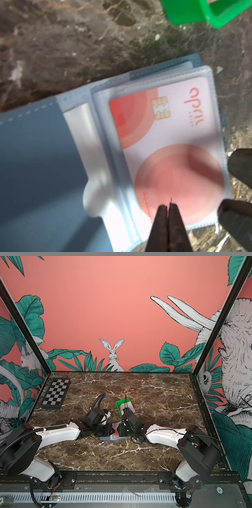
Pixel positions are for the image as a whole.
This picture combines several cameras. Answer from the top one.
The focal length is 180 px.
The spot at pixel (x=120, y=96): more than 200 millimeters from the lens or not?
No
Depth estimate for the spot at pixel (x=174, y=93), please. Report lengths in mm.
87
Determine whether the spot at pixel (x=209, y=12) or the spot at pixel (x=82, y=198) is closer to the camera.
spot at pixel (x=209, y=12)
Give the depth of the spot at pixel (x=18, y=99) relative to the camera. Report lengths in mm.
93
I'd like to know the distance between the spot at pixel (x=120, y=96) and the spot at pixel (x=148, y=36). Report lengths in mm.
46
